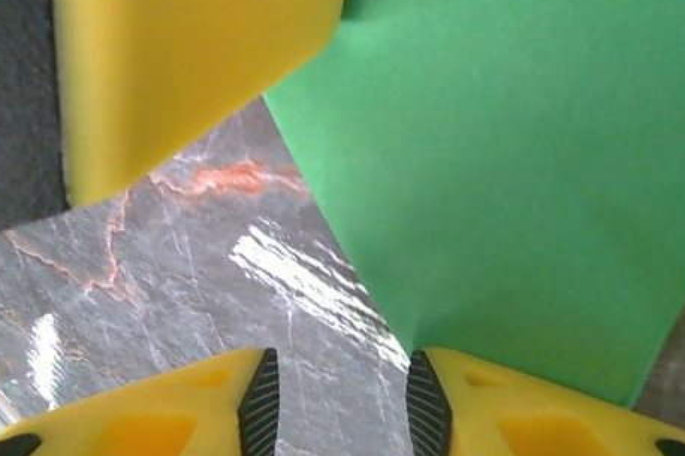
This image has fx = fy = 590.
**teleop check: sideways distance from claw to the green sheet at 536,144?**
From here, 0.022 meters right.

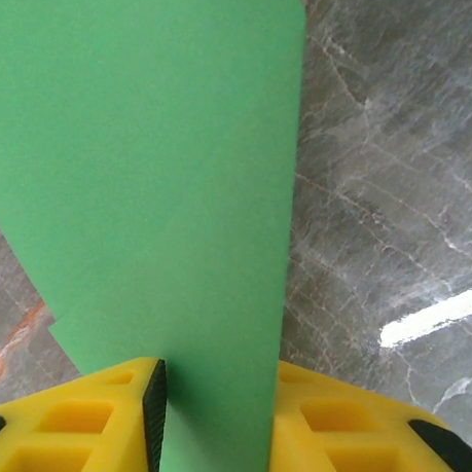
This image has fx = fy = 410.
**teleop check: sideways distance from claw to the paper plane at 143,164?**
From here, 0.016 meters left.

